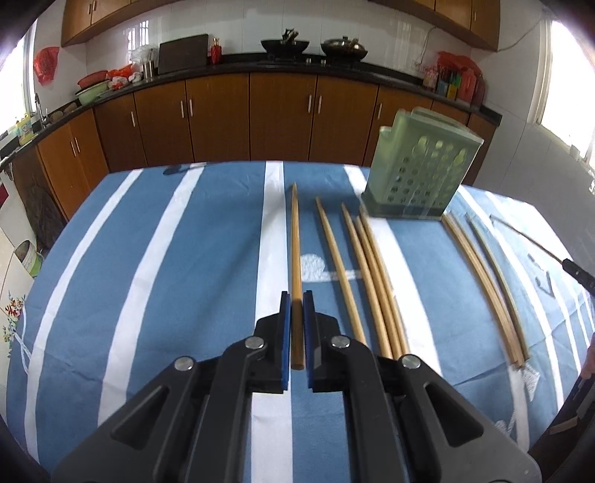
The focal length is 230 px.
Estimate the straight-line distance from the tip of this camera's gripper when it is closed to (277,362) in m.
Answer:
0.065

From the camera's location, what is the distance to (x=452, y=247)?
264 millimetres

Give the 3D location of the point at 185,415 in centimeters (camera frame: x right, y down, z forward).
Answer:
(-3.0, 4.7, 4.2)

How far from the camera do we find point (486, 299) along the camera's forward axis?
0.204 meters

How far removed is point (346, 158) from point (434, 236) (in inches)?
51.77

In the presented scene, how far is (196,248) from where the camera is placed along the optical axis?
229 mm

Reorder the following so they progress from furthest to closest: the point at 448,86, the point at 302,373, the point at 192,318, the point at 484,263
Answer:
the point at 448,86 > the point at 484,263 > the point at 192,318 > the point at 302,373

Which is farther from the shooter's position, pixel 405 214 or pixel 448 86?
pixel 448 86

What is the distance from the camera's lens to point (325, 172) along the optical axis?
14.16 inches

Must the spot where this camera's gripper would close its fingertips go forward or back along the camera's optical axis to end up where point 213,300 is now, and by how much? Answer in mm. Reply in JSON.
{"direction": "forward", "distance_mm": 58}

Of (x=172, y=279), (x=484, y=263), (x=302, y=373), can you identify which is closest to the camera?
(x=302, y=373)

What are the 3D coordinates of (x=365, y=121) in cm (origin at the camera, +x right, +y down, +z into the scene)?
(43.4, -76.6, 125.4)

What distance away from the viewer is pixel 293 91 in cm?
110.3

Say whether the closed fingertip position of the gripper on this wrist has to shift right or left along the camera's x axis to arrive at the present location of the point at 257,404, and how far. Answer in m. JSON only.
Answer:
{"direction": "left", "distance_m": 0.028}

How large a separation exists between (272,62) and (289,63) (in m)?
0.126

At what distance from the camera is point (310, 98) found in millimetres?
1140

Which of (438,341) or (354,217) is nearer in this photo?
(438,341)

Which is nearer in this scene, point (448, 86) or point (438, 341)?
point (438, 341)

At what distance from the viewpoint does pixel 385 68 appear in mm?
1390

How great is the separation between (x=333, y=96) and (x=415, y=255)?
124.6 cm

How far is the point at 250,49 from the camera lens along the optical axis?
4.099 feet

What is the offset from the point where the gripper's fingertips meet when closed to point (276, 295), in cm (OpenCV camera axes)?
(-1.7, 1.2, 6.9)

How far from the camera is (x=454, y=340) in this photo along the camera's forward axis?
0.558 feet

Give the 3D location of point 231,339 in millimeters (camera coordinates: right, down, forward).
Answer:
(-52, 78, 166)

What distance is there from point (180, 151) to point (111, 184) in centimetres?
118.3

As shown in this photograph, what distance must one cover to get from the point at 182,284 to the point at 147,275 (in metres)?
0.045

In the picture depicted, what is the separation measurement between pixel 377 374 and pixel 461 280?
0.804 feet
